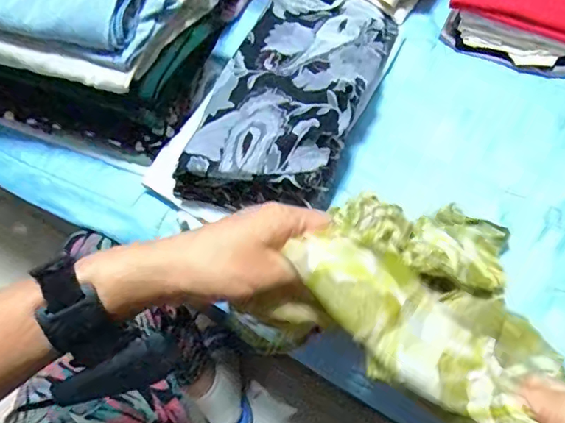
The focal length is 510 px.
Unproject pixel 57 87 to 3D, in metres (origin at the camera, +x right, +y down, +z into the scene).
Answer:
(-0.254, -0.140, 0.585)

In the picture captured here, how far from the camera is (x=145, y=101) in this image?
1.811ft

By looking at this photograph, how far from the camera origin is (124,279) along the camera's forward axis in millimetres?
314

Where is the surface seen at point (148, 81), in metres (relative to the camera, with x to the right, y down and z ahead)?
(-0.144, -0.140, 0.551)

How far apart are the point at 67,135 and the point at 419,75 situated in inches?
17.54

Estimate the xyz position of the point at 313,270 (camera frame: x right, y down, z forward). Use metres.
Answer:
(0.020, 0.038, 0.327)

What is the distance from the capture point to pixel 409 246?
0.45 m

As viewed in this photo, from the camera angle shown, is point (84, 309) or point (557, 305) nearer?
point (84, 309)

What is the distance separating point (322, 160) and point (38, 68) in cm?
30.0

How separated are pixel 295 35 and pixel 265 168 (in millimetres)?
204

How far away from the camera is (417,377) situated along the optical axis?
0.32 m

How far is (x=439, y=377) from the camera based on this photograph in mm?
320

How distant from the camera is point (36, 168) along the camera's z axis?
2.121 feet

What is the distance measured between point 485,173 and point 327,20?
266 mm

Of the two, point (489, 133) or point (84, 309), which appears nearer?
point (84, 309)

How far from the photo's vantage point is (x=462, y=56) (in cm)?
66.4

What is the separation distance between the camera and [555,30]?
0.62m

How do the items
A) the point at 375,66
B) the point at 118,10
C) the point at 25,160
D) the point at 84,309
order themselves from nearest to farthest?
1. the point at 84,309
2. the point at 118,10
3. the point at 375,66
4. the point at 25,160

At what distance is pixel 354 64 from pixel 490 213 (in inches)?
8.99

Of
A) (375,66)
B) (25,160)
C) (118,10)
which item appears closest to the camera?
(118,10)

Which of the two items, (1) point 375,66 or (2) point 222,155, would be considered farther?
(1) point 375,66

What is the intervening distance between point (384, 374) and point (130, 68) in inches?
15.16

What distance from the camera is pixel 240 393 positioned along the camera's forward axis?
933mm
